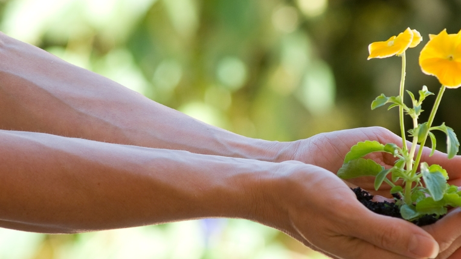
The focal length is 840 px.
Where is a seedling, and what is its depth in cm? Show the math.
Position in the image: (408, 168)
Endpoints: (405, 217), (437, 34)
Size in the image = sqrt((437 - 405)^2 + (217 - 34)^2) = 186 px
Actual size ≈ 12.7 cm
Depth = focal length * actual size / size in the image = 840 * 12.7 / 186 = 57.4 cm
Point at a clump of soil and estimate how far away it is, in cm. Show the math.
Position in the image: (388, 207)
Endpoints: (350, 188), (432, 223)
Size in the image = sqrt((432 - 350)^2 + (223 - 188)^2) = 89 px
Actual size ≈ 6.2 cm
Depth = focal length * actual size / size in the image = 840 * 6.2 / 89 = 58.5 cm
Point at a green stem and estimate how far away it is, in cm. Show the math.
Position in the image: (402, 96)
Endpoints: (403, 51), (403, 149)
Size in the image = 149 - 51 = 98 px
Actual size ≈ 6.9 cm
Depth = focal length * actual size / size in the image = 840 * 6.9 / 98 = 59.1 cm
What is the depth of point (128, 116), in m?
0.69
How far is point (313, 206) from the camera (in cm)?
54.9
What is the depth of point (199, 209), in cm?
57.7
